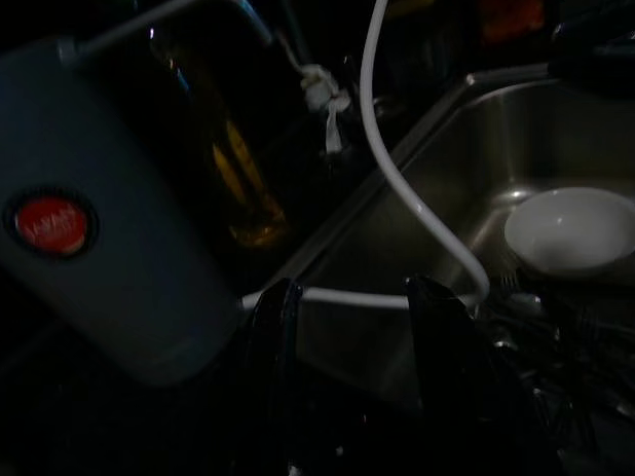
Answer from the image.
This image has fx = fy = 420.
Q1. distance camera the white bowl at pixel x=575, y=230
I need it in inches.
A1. That's 19.9 inches.

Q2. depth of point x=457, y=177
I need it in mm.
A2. Estimated at 569 millimeters.

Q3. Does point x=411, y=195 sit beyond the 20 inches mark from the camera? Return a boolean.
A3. False

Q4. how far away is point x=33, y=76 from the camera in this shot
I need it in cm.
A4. Its depth is about 20.4 centimeters.

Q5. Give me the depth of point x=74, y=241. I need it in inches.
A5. About 9.1 inches from the camera.

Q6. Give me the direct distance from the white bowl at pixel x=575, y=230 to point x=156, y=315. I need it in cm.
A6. Somewhere around 48.6 centimeters.

